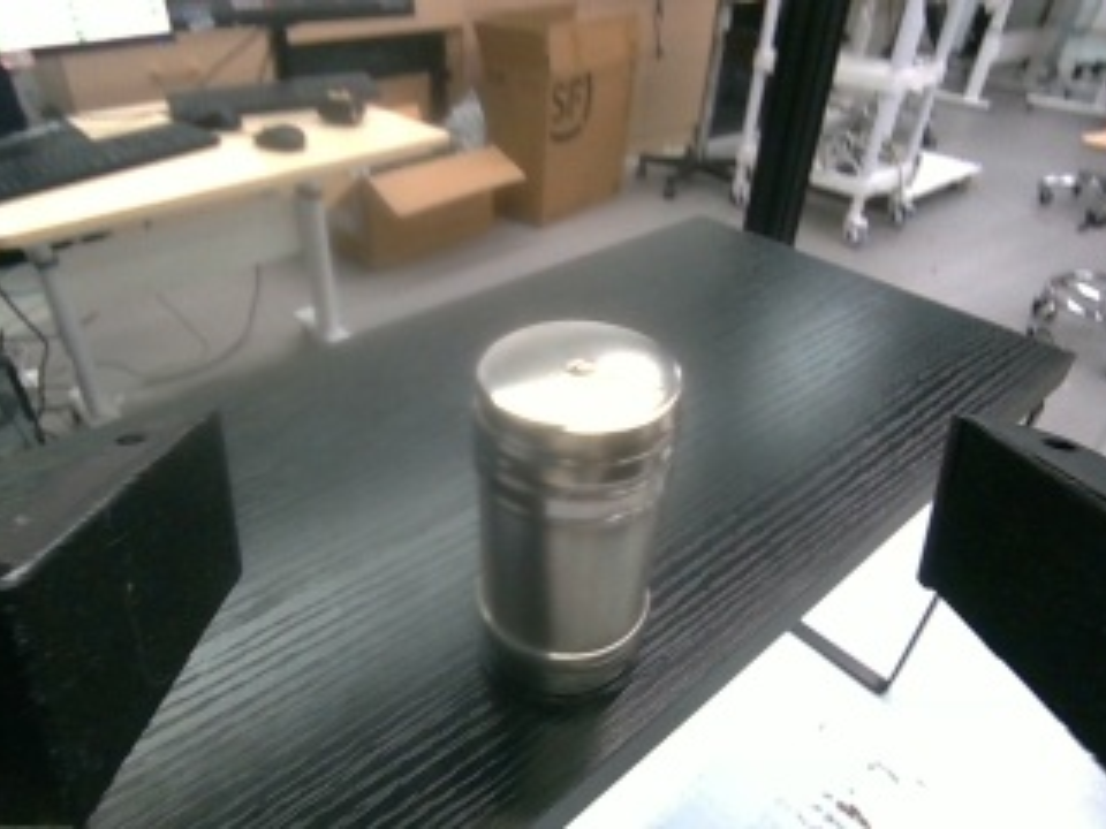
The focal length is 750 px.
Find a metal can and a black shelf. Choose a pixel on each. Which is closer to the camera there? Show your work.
Metal can: at (572, 509), depth ≈ 14.4 cm
Black shelf: at (838, 371), depth ≈ 30.1 cm
Comparison: 14.4 < 30.1
Closer: metal can
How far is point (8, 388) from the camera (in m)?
1.336
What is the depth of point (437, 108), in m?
2.579
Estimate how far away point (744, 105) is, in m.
3.328
